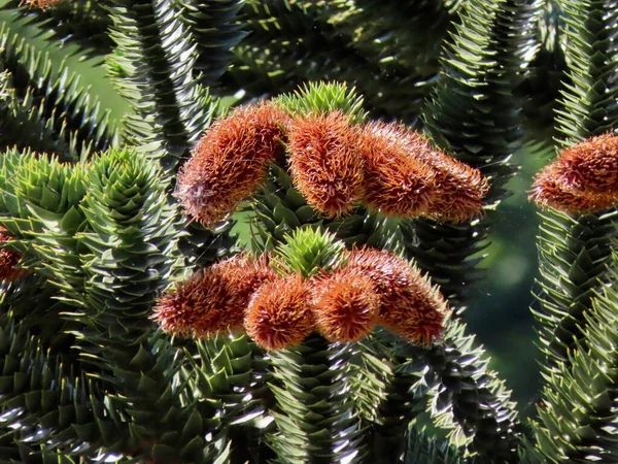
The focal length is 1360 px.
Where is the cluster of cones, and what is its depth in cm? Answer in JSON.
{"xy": [328, 166], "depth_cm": 91.0}
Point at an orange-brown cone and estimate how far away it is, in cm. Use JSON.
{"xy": [417, 176], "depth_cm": 92.2}
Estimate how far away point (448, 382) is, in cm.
110.9
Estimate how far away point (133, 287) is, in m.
0.982
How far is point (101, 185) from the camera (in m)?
0.950
